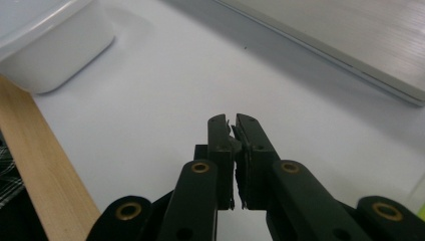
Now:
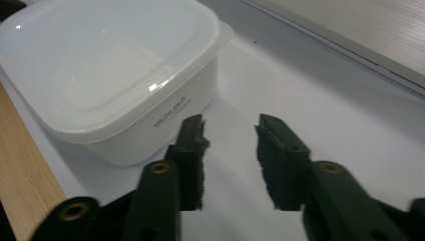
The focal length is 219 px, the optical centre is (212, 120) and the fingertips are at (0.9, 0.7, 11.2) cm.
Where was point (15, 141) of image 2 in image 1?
[36, 134]
